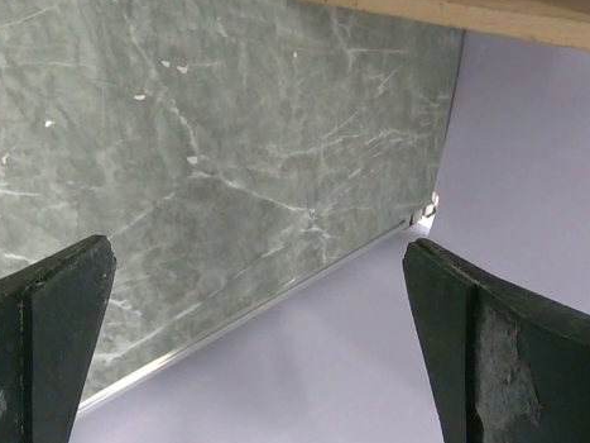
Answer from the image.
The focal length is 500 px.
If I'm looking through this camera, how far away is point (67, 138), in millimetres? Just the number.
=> 335
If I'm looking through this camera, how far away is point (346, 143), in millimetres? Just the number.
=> 546
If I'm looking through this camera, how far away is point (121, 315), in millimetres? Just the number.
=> 436
